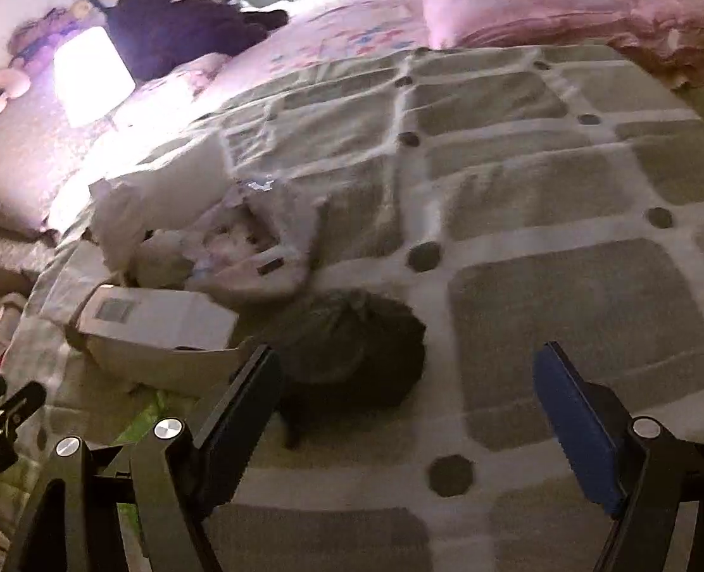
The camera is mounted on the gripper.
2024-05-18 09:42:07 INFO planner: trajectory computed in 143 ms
Depth difference? the spot at pixel (x=330, y=68) vs. the dark crumpled bag at (x=355, y=341). Measure in cm.
=> 29.6cm
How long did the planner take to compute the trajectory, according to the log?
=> The planner took 143 ms to compute the trajectory.
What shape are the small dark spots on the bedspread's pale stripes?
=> They are roughly round.
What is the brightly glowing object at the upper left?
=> A lamp
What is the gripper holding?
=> Nothing, its jaws are open
Tell me the distance between the camera and the spot at (x=570, y=0). Measure in cm.
=> 49.3cm
